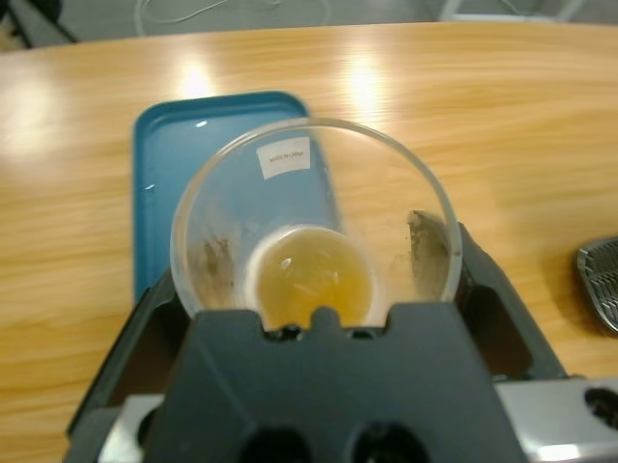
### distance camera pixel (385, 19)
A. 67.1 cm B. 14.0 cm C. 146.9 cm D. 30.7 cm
C

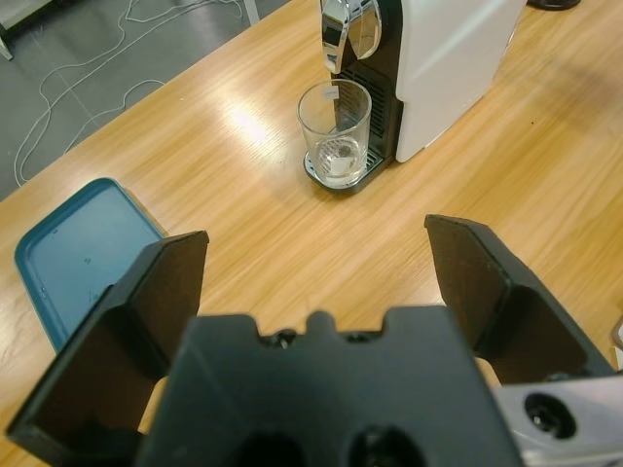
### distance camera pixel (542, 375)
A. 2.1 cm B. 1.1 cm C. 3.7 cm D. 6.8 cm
D

